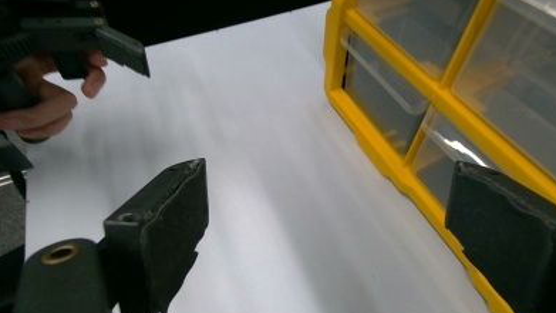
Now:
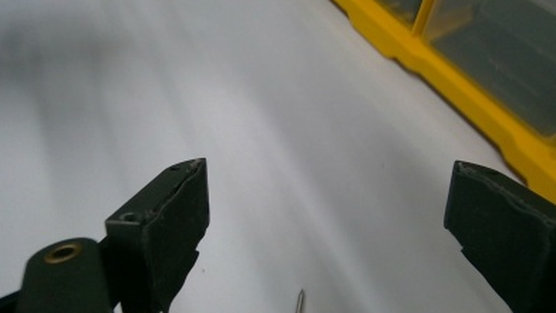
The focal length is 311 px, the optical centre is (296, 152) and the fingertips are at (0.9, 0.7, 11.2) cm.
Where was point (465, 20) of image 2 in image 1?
[444, 154]
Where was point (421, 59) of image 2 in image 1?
[409, 187]
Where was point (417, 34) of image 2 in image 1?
[407, 165]
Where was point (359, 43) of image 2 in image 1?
[361, 158]
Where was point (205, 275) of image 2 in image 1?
out of view
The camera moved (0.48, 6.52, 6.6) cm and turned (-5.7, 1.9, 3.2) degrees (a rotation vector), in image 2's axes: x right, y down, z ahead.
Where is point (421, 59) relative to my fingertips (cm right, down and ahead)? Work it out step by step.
In image 1: (409, 187)
Lens distortion: small
Without the rotation = (409, 187) rotated by (5.7, -1.9, -3.2) degrees = (398, 150)
Shift in y = 150 - 59 = 91 px
Pixels from centre = 150 - 152 = -2 px
Depth = (focal length * move down - pixels from centre * move ahead) / shift = (311 * 6.52 - (-2) * 6.6) / 91 = (2027.72 - (-13.2)) / 91 = 2040.92 / 91 = 22.4 cm
Right of the camera = (x - centre x) * depth / focal length = (421 - 296) * 22.4 / 311 = 9.0 cm
Down from the camera = (y - centre y) * depth / focal length = (59 - 152) * 22.4 / 311 = -6.7 cm
From the fingertips = (right, down, depth) - fingertips = (9.0, -6.7, 22.4) - (0.9, 0.7, 11.2) = (8.1, -7.4, 11.2) cm
Between the fingers? no
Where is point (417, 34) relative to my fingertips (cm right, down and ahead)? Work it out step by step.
In image 1: (407, 165)
Lens distortion: small
Without the rotation = (407, 165) rotated by (5.7, -1.9, -3.2) degrees = (395, 128)
Shift in y = 128 - 34 = 94 px
Pixels from centre = 128 - 152 = -24 px
Depth = (focal length * move down - pixels from centre * move ahead) / shift = (311 * 6.52 - (-24) * 6.6) / 94 = (2027.72 - (-158.4)) / 94 = 2186.12 / 94 = 23.3 cm
Right of the camera = (x - centre x) * depth / focal length = (417 - 296) * 23.3 / 311 = 9.1 cm
Down from the camera = (y - centre y) * depth / focal length = (34 - 152) * 23.3 / 311 = -8.8 cm
From the fingertips = (right, down, depth) - fingertips = (9.1, -8.8, 23.3) - (0.9, 0.7, 11.2) = (8.2, -9.5, 12.1) cm
Between the fingers? no
